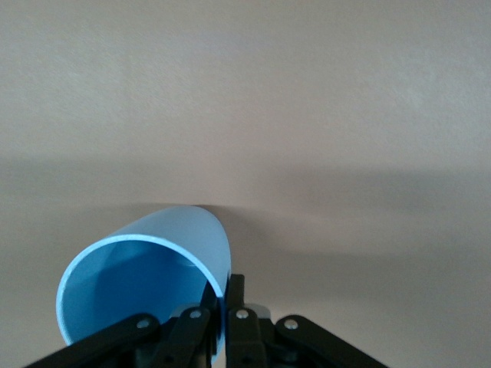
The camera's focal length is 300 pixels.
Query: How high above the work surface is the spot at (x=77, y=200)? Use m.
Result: Around 0.000 m.
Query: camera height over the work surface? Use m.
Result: Around 0.220 m.
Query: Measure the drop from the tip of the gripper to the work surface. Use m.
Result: Around 0.070 m.
